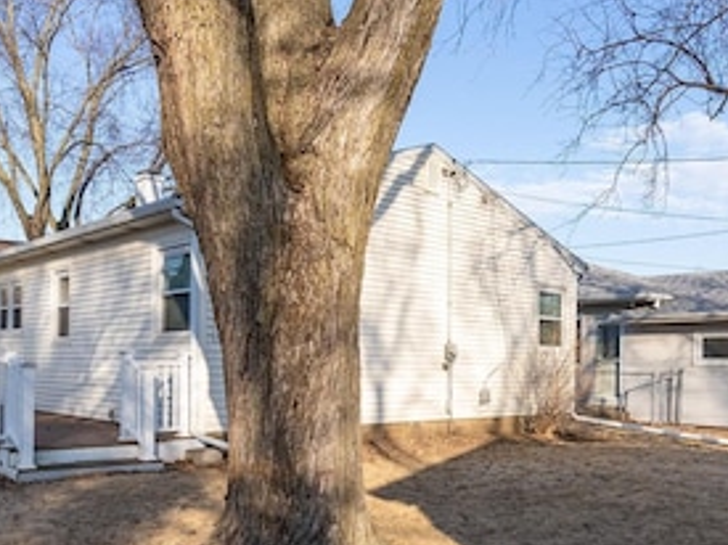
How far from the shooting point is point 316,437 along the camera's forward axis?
409 cm

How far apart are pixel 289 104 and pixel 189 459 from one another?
6690 mm

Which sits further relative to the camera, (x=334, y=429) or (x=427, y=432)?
(x=427, y=432)

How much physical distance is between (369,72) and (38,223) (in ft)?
73.5

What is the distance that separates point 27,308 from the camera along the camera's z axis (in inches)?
579

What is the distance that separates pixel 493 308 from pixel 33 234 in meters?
15.7

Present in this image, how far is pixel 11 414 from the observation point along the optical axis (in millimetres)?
8359

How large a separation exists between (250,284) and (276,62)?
106 cm

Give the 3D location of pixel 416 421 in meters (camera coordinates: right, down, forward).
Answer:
(0.81, 2.34, 12.78)

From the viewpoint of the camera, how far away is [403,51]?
4074mm

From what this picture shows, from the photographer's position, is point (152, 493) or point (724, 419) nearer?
point (152, 493)

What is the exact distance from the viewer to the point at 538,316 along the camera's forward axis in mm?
15196

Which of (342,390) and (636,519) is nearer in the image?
(342,390)

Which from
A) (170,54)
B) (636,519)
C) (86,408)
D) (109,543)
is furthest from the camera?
(86,408)

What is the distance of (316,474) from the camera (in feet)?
13.4

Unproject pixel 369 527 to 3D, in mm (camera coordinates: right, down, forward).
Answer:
(27, 1374, 4365)

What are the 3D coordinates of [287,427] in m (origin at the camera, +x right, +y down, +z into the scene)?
(-0.38, 0.77, 4.06)

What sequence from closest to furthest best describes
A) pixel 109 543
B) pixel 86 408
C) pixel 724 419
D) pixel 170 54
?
pixel 170 54 → pixel 109 543 → pixel 86 408 → pixel 724 419

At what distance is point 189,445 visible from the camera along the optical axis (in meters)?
9.86

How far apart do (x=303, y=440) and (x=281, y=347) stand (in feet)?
1.56

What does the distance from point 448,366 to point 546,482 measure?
4.59m

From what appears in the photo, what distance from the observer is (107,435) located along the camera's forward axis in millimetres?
10217

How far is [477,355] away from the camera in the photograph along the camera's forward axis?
45.7ft
